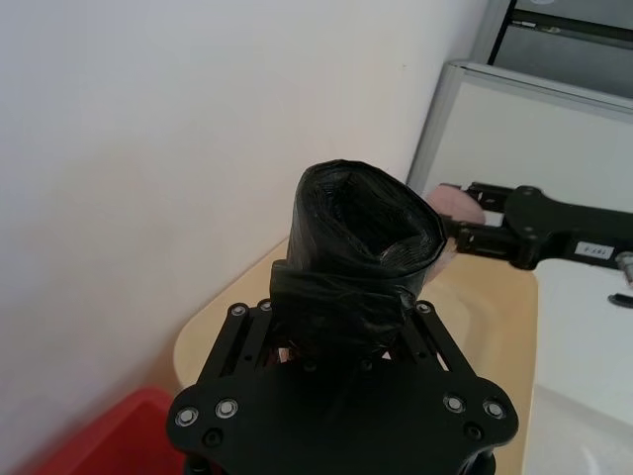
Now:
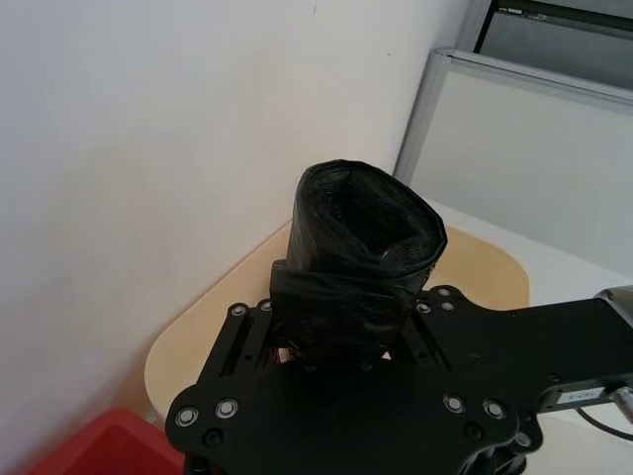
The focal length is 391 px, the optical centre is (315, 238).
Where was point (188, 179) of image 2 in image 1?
[216, 180]
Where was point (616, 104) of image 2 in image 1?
[629, 115]
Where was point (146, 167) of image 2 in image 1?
[181, 168]
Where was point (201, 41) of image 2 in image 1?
[233, 54]
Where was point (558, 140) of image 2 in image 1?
[570, 150]
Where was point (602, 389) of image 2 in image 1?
moved
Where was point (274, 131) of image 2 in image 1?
[294, 137]
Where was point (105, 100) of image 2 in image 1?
[150, 107]
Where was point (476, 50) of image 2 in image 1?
[490, 62]
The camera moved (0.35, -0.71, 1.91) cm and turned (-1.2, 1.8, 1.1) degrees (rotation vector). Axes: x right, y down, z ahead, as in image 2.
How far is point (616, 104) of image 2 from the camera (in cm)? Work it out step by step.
Same point in image 1: (629, 115)
Lens distortion: small
Corrected for the turn = (629, 115) rotated by (1.2, -1.8, -1.1) degrees = (609, 103)
Parallax in x = 609 − 616 = -7 px, too small to triangulate
Depth by eye ≈ 62.7 cm
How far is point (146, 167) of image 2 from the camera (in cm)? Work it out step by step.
Same point in image 1: (181, 168)
Lens distortion: small
Corrected for the turn = (181, 168) rotated by (1.2, -1.8, -1.1) degrees = (165, 161)
Parallax in x = 165 − 146 = 19 px
Pixels from centre = 165 − 315 = -150 px
Depth = (focal length × move right − pixels from centre × move ahead) ÷ parallax = (391 × 0.35 − (-150) × 1.91) ÷ 19 = (136.85 − (-286.5)) ÷ 19 = 423.35 ÷ 19 = 22.3 cm
